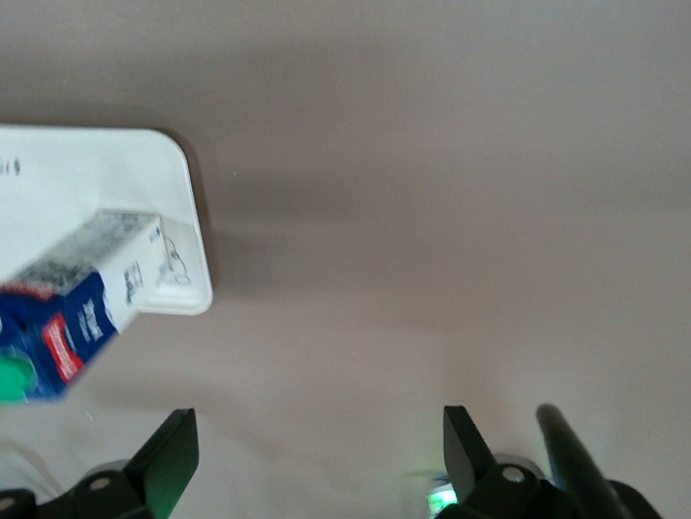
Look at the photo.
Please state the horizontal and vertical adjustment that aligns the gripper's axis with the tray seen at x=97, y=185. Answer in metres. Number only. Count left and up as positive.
+0.25, +0.11
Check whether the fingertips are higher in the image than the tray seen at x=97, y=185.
no
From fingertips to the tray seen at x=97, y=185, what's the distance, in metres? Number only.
0.40
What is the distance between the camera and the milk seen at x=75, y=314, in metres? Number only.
0.34
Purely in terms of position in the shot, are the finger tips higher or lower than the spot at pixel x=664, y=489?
higher
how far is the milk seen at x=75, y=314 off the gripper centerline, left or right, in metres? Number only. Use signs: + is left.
+0.21
